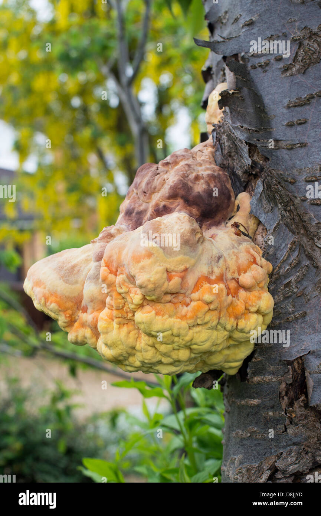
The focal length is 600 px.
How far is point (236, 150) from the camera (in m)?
0.677
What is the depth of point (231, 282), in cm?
62.2
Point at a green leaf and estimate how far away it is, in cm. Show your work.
Position in the image: (104, 469)
Edge pixels: (82, 459), (123, 479)
Apparent size = √((123 − 82)² + (479 − 459)²) = 46 px
Actual size ≈ 6.5 cm
Depth = focal length × actual size ÷ apparent size = 600 × 6.5 ÷ 46 = 84.8 cm
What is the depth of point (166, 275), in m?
0.600
